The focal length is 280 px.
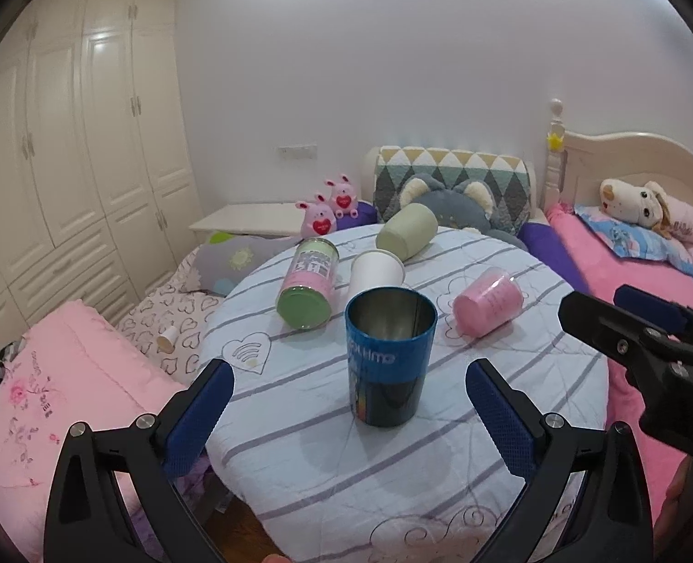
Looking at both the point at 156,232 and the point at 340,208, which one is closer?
the point at 340,208

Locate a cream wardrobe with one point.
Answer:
(79,139)

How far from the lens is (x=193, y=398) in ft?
0.256

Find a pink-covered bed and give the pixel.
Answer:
(629, 272)

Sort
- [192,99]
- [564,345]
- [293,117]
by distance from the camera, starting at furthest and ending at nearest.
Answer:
[192,99], [293,117], [564,345]

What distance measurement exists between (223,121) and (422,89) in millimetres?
1213

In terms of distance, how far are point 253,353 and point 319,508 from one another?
0.194 meters

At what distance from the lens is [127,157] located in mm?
1233

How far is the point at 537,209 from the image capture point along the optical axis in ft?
3.392

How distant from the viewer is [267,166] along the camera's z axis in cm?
153.7

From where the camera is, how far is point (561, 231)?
0.855 m

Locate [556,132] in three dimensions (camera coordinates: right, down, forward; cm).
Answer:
(88.7, -62.9, 81.7)

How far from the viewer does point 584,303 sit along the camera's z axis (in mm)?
83

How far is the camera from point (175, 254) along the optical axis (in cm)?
176.1

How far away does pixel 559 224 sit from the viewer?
0.902 meters

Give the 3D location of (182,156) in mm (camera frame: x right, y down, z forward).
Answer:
(-1177, -891, 1634)

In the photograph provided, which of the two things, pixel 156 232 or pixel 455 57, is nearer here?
pixel 455 57

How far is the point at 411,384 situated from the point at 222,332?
261 millimetres

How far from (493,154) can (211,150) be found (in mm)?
1697
